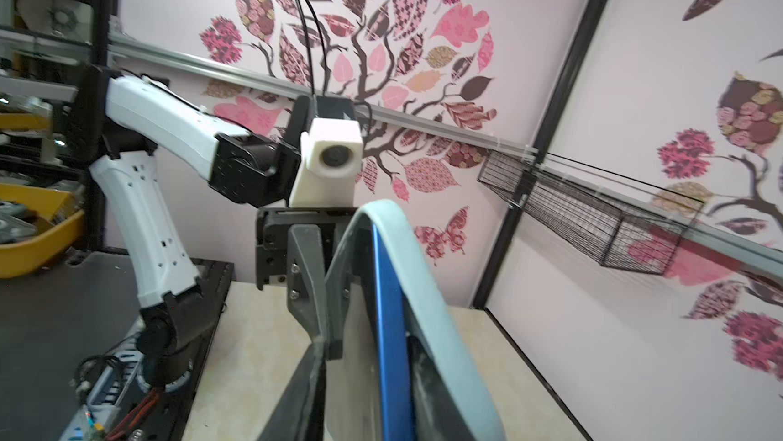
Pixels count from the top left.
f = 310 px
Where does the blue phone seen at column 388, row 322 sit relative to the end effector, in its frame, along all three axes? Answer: Move the gripper 7 mm to the right, 23 mm up and 8 mm back.
